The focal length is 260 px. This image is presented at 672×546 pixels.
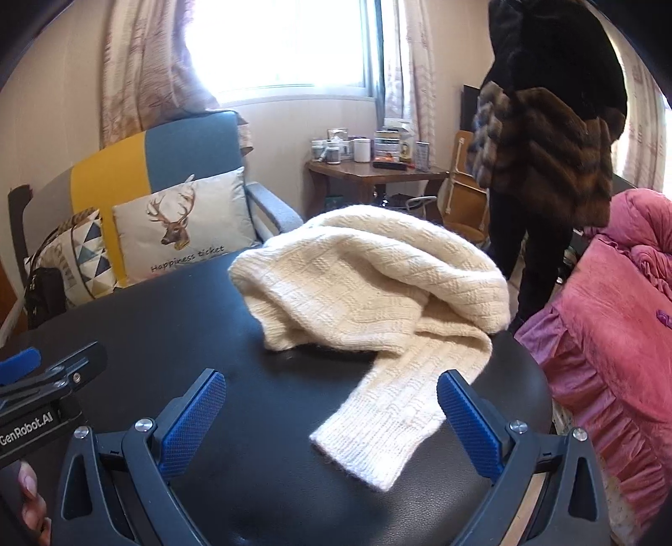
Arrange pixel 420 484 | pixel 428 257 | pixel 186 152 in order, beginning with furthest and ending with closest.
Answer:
pixel 186 152
pixel 428 257
pixel 420 484

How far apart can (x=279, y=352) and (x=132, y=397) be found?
0.197 m

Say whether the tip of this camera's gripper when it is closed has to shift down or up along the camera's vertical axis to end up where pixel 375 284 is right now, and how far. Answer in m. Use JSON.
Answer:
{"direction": "up", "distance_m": 0.048}

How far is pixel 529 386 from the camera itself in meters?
0.209

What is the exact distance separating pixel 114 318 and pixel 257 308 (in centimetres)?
32.2

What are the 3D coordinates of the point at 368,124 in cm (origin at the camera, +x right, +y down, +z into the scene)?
(20.3, -88.1, 111.6)

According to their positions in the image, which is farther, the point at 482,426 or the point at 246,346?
the point at 246,346

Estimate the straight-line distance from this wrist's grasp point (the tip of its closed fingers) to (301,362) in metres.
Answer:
0.142

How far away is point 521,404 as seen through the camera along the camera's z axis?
0.196 m

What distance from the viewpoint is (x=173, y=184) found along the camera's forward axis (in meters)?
0.519

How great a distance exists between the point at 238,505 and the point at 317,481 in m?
0.070

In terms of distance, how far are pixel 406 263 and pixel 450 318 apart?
0.294 ft

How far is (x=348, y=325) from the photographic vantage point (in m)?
0.244

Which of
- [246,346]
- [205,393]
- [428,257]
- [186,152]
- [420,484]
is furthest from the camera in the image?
[186,152]

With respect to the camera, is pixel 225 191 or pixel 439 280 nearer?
pixel 439 280

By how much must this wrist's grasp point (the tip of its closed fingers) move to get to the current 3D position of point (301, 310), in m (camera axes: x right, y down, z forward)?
(-0.027, -0.022, 0.112)

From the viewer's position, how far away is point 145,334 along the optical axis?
30.9 centimetres

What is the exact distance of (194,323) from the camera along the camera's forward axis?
0.323 metres

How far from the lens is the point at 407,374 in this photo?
0.779 ft

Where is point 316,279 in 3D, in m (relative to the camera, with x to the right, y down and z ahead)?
(-0.013, -0.016, 0.253)

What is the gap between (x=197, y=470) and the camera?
16.9 cm

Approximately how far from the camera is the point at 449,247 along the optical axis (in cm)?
25.5

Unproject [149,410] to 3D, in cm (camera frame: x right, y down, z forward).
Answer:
(-19.6, 12.6, 21.2)

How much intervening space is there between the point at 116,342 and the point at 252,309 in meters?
0.261

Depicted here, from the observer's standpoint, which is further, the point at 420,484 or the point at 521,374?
the point at 521,374

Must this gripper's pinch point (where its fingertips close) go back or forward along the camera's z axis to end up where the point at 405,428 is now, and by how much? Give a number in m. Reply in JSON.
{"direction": "forward", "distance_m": 0.061}

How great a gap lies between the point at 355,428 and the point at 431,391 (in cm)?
8.0
